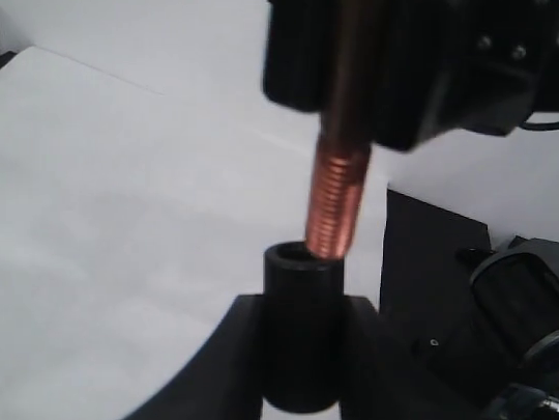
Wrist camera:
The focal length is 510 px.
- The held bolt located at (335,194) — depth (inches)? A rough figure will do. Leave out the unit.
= 4
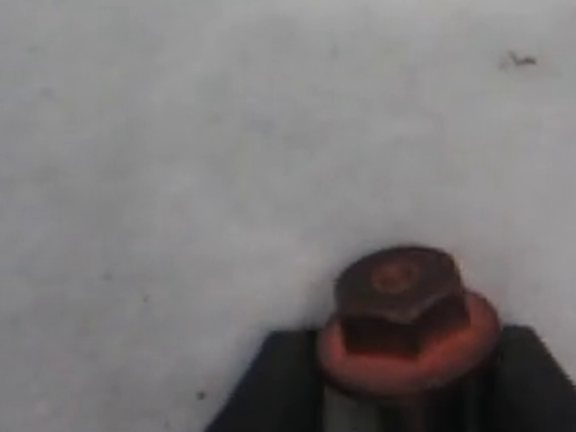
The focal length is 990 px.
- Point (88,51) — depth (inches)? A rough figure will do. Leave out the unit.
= 4
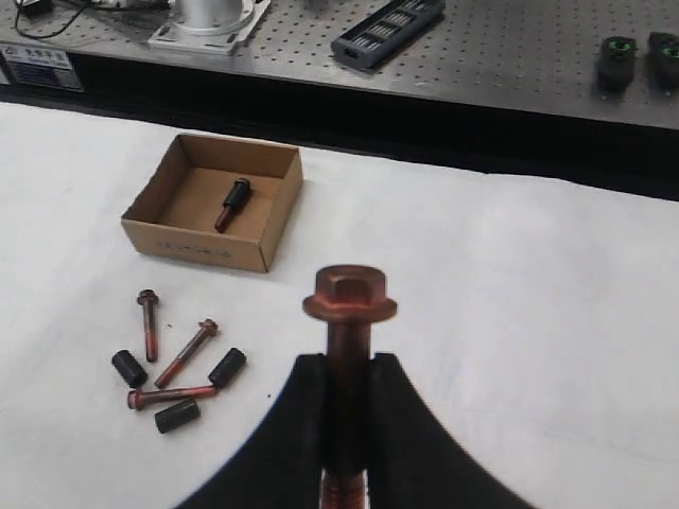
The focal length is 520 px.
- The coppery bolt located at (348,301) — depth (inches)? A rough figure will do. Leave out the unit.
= 4
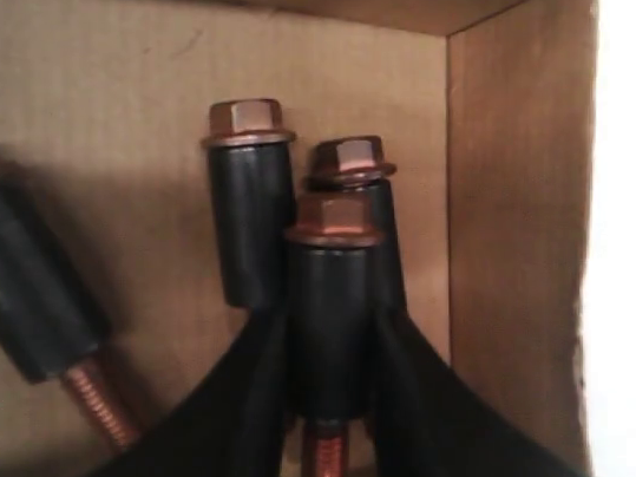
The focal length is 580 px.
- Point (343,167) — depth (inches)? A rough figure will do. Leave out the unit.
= 5
